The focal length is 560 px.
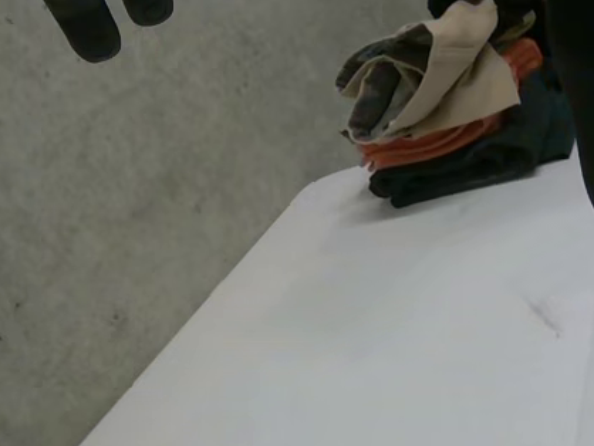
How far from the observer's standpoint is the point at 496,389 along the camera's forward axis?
376 mm

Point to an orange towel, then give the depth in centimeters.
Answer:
(456, 137), 61.0 centimeters

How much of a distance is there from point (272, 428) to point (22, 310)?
33.8cm

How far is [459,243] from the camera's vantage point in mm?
551

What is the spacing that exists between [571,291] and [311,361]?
0.770ft

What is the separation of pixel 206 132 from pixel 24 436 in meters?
0.473

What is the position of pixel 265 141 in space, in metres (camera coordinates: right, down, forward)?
(-0.055, -0.142, 0.962)

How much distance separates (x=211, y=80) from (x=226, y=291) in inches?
13.61

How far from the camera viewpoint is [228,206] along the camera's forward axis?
87.7 centimetres

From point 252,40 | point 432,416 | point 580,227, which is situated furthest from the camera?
point 252,40

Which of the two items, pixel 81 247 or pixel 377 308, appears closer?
pixel 377 308

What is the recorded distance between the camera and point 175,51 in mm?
855

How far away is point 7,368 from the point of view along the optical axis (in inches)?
24.35

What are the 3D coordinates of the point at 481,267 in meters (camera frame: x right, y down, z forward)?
(0.165, 0.040, 0.497)

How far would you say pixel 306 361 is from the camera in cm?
53.0

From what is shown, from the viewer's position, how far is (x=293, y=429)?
458 millimetres

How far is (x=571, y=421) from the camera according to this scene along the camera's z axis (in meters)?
0.326

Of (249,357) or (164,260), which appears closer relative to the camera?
(249,357)

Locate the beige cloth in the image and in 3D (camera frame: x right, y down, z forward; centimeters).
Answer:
[449,68], at (15.2, -15.3, 54.0)
